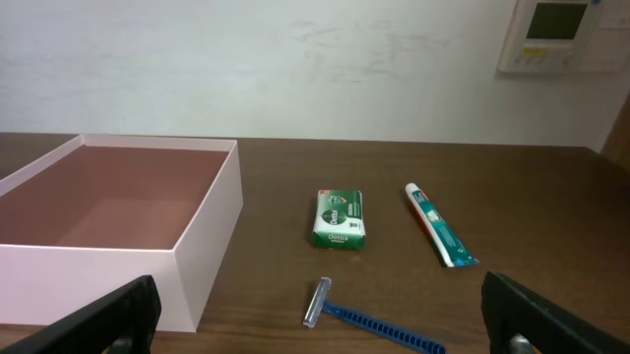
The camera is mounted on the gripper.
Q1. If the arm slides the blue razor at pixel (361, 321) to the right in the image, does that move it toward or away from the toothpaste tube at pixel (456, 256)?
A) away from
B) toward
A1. B)

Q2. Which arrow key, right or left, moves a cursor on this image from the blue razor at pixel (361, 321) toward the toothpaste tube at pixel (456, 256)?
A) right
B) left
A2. A)

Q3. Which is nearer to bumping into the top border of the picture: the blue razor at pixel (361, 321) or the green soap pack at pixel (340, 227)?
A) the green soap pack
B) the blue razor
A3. A)

